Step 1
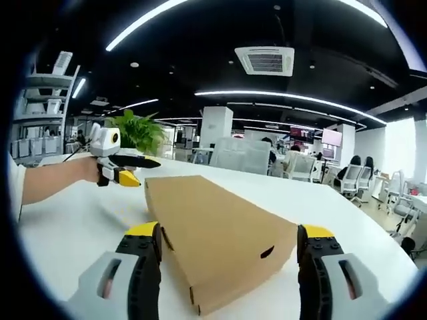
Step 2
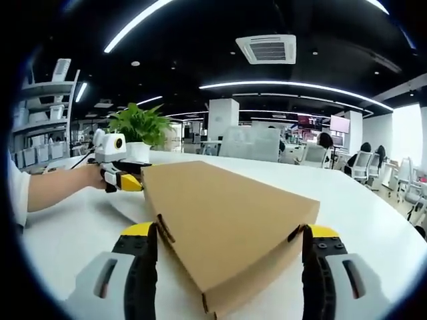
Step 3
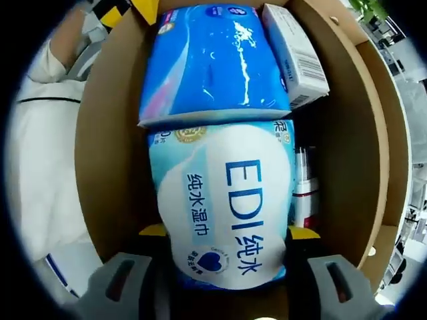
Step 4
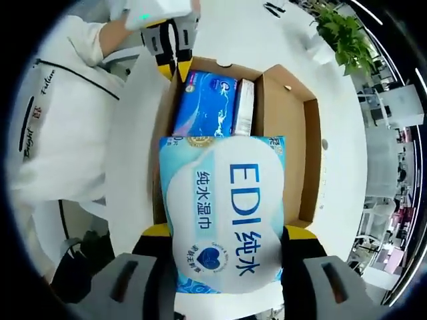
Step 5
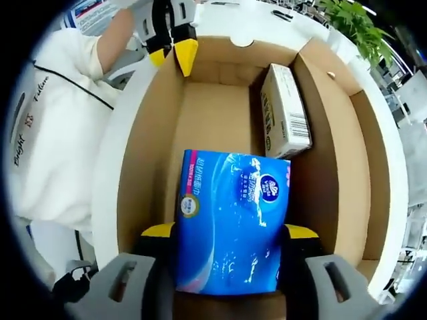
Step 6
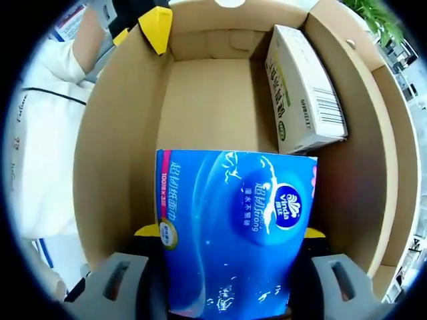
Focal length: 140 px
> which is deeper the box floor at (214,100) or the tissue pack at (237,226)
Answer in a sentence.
Depth comparison of the box floor at (214,100) and the tissue pack at (237,226): the farther is the box floor.
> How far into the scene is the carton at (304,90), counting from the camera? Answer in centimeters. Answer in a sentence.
The carton at (304,90) has a depth from the camera of 7 centimeters.
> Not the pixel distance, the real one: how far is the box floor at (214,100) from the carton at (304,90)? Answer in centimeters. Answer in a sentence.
The distance of the box floor at (214,100) from the carton at (304,90) is about 9 centimeters.
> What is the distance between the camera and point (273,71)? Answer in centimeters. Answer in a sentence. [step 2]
The camera's distance to point (273,71) comes out to 274 centimeters.
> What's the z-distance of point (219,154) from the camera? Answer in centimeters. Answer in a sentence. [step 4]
The z-distance from the camera to point (219,154) is 8 centimeters.
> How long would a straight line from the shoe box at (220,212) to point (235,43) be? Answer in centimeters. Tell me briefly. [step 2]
Straight-line distance, the shoe box at (220,212) to point (235,43): 281 centimeters.
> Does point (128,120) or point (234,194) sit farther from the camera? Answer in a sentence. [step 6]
Between point (128,120) and point (234,194), the greater distance from the camera belongs to point (128,120).
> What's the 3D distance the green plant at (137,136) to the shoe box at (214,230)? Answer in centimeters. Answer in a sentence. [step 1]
A string stretched from the green plant at (137,136) to the shoe box at (214,230) would measure 66 centimeters.
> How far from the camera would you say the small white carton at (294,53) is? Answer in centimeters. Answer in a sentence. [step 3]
The photo places the small white carton at (294,53) at a depth of 7 centimeters.
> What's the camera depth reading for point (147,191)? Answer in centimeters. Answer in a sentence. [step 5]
The photo places point (147,191) at a depth of 11 centimeters.
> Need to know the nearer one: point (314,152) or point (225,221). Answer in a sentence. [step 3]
Comparing how far point (314,152) and point (225,221) are from the camera, the nearer is point (225,221).
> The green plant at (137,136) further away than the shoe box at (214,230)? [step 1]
yes
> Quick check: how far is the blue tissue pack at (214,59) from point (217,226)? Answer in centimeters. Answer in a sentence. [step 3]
A string stretched from the blue tissue pack at (214,59) to point (217,226) would measure 9 centimeters.
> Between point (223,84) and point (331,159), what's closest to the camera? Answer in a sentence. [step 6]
Comparing how far point (223,84) and point (331,159) are from the camera, the nearer is point (331,159).
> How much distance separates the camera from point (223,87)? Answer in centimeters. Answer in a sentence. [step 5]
From the lens, point (223,87) is about 20 centimeters away.
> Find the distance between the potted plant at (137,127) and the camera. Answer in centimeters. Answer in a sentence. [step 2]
Seen from the camera, the potted plant at (137,127) lies at a depth of 58 centimeters.
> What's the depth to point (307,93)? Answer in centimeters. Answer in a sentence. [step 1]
Along the camera's viewing axis, point (307,93) is 295 centimeters out.
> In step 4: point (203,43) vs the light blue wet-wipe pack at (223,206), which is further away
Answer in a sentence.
When point (203,43) and the light blue wet-wipe pack at (223,206) are compared by camera distance, the farther is point (203,43).
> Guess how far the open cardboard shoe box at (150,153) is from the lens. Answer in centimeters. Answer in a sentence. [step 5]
The open cardboard shoe box at (150,153) has a depth from the camera of 11 centimeters.
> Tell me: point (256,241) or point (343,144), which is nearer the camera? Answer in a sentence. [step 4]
Of the two, point (256,241) and point (343,144), the one nearest the camera is point (256,241).
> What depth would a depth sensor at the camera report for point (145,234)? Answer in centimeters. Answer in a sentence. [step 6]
Point (145,234) has a depth from the camera of 7 centimeters.
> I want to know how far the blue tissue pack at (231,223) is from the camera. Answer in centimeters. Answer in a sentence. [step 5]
Seen from the camera, the blue tissue pack at (231,223) lies at a depth of 10 centimeters.
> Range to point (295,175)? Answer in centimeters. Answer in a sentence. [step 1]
From where the picture was taken, point (295,175) is about 211 centimeters away.
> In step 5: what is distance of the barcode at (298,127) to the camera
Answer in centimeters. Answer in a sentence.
Relative to the camera, the barcode at (298,127) sits at a depth of 12 centimeters.
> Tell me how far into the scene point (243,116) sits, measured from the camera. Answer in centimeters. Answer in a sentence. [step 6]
Measured from the camera, point (243,116) is 13 centimeters away.
